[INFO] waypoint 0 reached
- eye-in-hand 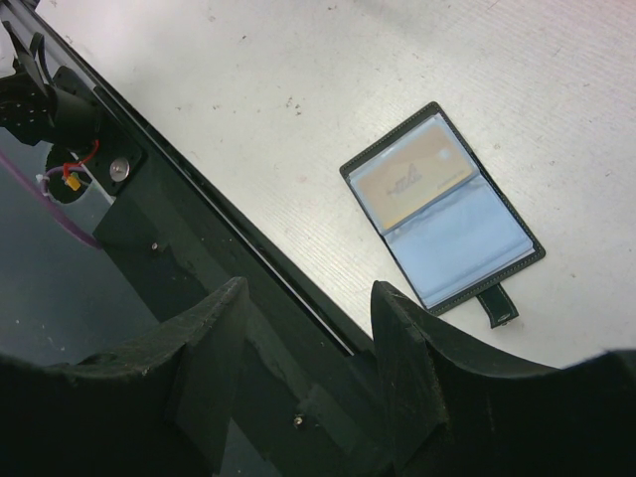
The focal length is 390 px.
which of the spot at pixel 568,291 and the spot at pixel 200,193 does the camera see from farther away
the spot at pixel 200,193
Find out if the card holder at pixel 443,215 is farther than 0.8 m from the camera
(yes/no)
no
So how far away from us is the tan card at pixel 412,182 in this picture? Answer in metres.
0.336 m
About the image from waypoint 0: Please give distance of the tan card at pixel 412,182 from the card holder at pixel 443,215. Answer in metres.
0.038 m
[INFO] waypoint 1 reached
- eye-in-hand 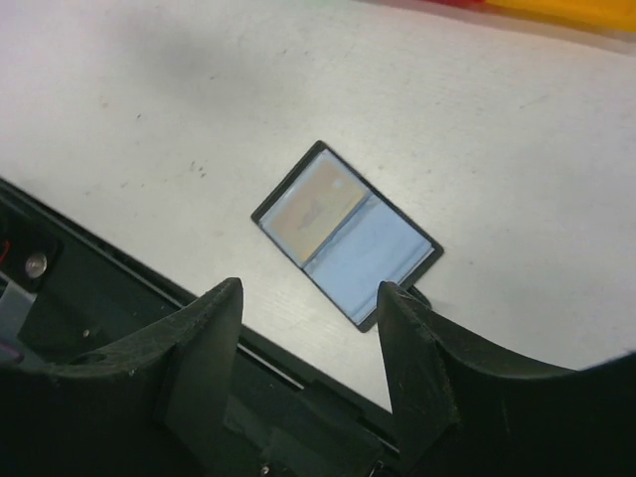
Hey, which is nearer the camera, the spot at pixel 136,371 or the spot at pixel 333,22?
the spot at pixel 136,371
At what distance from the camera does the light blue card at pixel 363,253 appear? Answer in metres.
0.354 m
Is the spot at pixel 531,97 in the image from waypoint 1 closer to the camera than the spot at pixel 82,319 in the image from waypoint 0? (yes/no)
yes
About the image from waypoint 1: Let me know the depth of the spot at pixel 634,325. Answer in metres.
0.296 m
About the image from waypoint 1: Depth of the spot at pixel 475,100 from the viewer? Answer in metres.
0.347 m
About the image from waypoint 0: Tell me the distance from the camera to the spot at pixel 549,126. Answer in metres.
0.307 m
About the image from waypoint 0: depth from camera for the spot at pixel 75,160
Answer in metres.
0.489 m
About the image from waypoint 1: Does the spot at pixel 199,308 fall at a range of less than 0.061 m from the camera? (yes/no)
no
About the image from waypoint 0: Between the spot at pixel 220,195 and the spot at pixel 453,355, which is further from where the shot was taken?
the spot at pixel 220,195
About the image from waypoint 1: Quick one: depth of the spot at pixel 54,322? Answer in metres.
0.441 m
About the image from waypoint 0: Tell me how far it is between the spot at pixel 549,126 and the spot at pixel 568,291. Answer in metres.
0.130 m
